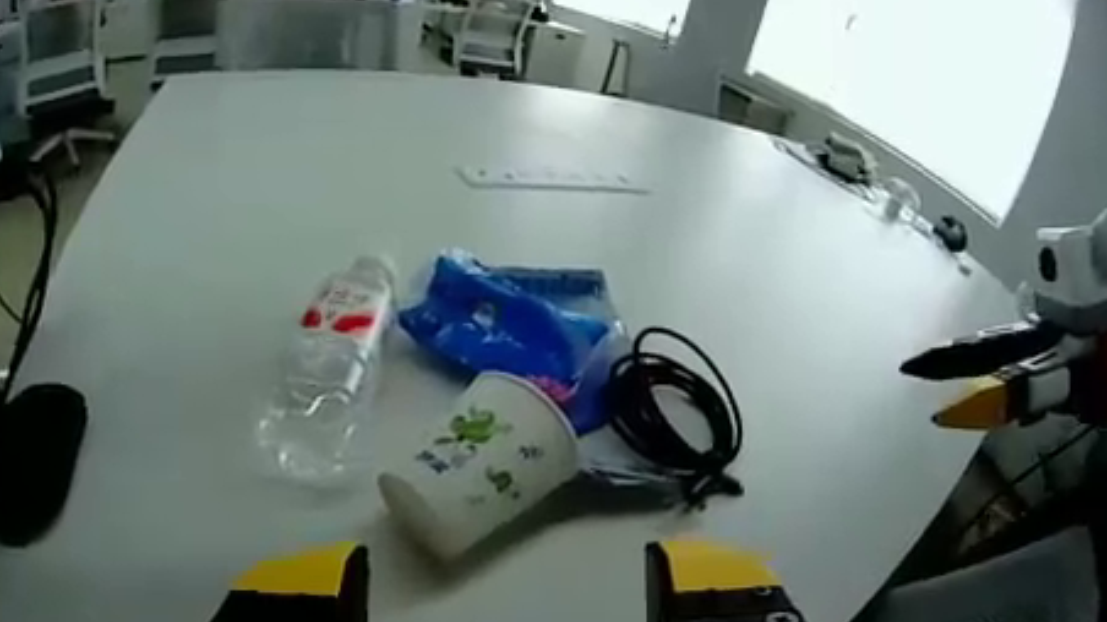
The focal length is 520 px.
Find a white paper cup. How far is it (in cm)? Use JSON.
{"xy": [500, 449], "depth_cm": 22.9}
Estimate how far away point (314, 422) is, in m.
0.281
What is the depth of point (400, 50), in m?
1.061
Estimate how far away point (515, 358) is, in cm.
33.2
